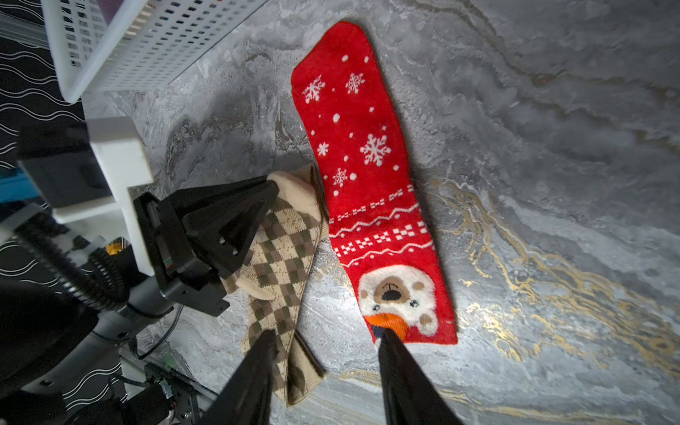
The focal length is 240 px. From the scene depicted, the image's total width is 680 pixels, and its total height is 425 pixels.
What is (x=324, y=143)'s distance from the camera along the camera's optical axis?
0.213 meters

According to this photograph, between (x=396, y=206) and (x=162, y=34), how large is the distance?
27.5 cm

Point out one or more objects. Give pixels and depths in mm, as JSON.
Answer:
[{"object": "argyle sock", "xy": [279, 257], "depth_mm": 251}]

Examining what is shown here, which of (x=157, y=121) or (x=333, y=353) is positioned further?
(x=157, y=121)

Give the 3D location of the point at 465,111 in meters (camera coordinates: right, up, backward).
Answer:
(0.082, 0.062, -0.160)

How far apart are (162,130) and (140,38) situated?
0.167 meters

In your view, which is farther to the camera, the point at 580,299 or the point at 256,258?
the point at 256,258

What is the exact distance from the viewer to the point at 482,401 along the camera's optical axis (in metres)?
0.178

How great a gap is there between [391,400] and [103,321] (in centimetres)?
22.1

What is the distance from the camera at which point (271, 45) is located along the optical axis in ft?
0.771

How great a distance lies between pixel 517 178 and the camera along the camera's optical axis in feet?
0.492

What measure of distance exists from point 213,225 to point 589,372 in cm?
25.8

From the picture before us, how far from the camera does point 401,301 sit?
19.0cm

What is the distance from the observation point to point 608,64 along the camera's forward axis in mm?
126

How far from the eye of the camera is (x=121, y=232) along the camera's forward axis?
6.66 inches

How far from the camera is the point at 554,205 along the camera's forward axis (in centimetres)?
14.3

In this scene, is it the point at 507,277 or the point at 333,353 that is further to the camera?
the point at 333,353

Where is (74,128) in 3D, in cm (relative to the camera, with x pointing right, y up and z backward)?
(-15.2, 4.5, -13.0)
